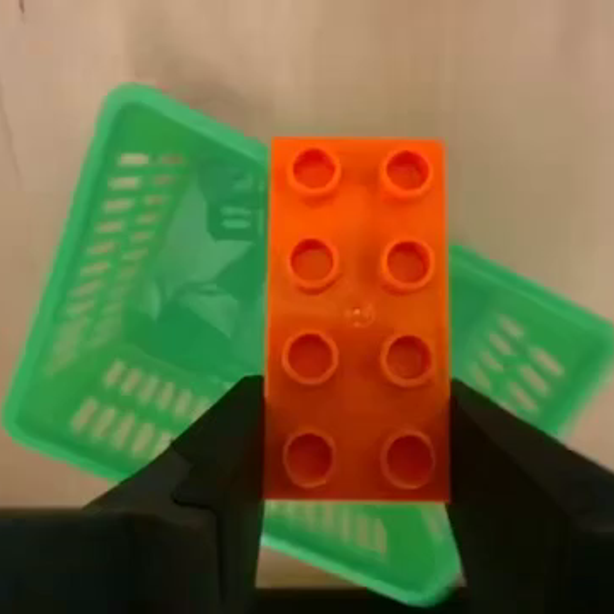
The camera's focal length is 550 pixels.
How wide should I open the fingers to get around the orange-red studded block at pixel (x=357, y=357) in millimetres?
31 mm

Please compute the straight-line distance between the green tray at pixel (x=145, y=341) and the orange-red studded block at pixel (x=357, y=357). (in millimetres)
146 mm

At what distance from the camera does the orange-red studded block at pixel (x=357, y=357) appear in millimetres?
95 mm

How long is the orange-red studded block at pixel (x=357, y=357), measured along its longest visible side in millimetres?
63 mm

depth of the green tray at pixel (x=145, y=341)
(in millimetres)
221 mm

